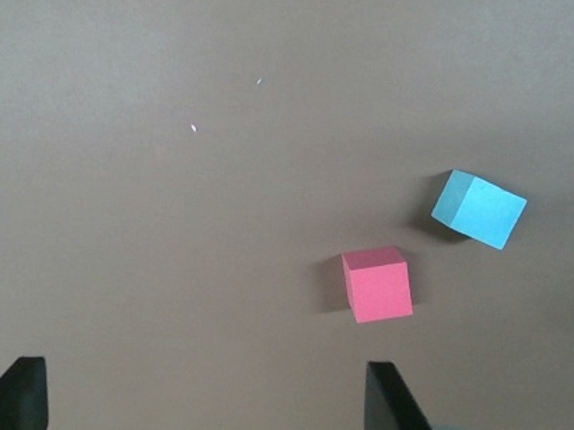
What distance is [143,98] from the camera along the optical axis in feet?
1.926

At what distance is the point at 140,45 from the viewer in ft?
1.882

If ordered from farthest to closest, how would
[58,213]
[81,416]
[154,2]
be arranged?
[81,416], [58,213], [154,2]

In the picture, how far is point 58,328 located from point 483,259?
0.511m

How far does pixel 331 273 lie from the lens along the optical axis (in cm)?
64.6

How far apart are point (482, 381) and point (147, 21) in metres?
0.576

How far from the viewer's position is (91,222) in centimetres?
61.4

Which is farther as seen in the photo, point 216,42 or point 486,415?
point 486,415

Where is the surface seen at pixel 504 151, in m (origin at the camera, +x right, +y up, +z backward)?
(0.243, 0.072, -0.626)

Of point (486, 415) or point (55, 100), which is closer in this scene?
point (55, 100)

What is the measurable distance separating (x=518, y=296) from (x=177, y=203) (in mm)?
414

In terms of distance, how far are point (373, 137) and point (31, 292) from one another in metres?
0.439

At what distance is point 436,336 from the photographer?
67.1 cm

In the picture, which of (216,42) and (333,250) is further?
(333,250)

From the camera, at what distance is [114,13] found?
56.4 cm

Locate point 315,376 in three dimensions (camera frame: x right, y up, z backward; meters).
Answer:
(0.033, -0.194, -0.673)

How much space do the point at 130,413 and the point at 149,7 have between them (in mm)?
485

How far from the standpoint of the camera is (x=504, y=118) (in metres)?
0.617

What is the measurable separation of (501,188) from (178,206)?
0.368 m

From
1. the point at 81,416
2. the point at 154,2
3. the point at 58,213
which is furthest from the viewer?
the point at 81,416

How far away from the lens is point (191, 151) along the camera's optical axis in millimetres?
604

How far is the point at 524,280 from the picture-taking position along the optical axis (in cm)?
66.1

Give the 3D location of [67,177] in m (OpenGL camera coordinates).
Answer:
(-0.251, 0.043, -0.601)
